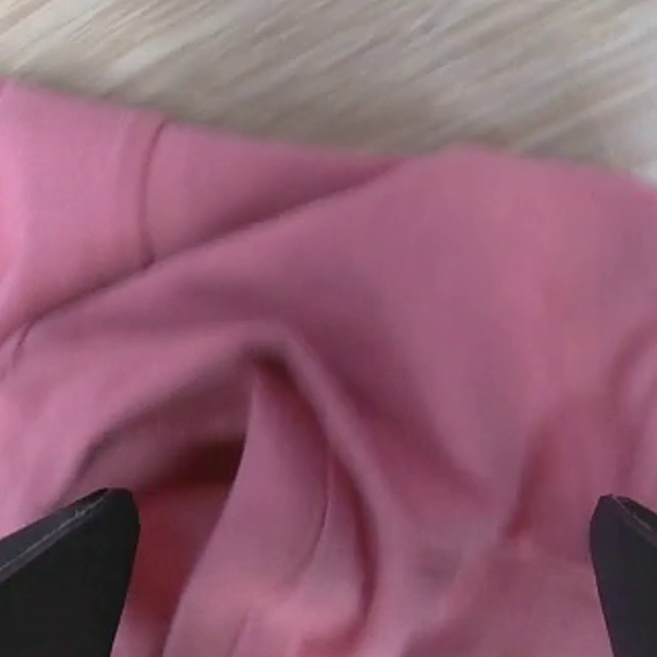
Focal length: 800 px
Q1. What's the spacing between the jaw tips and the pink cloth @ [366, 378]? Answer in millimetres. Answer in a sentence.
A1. The gap from the gripper tips to the pink cloth @ [366, 378] is around 25 millimetres.

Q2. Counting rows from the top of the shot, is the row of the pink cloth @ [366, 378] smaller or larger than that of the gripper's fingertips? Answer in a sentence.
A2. The row number is smaller for the pink cloth @ [366, 378].

